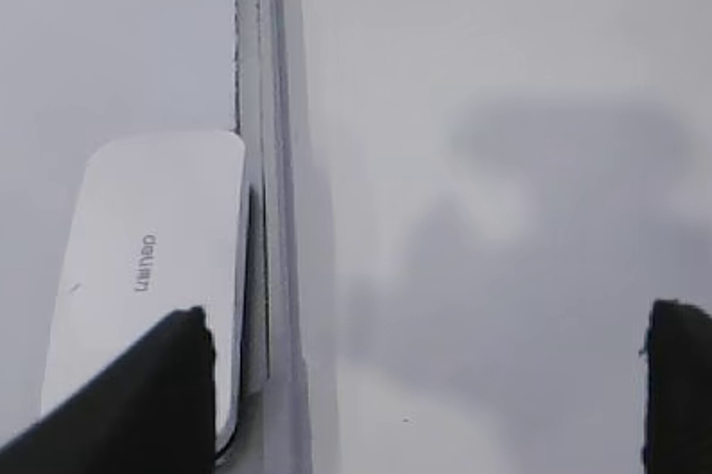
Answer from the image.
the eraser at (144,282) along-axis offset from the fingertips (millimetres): 168
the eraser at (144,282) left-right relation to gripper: left
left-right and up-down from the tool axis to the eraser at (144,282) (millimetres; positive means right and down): [-95, 88]
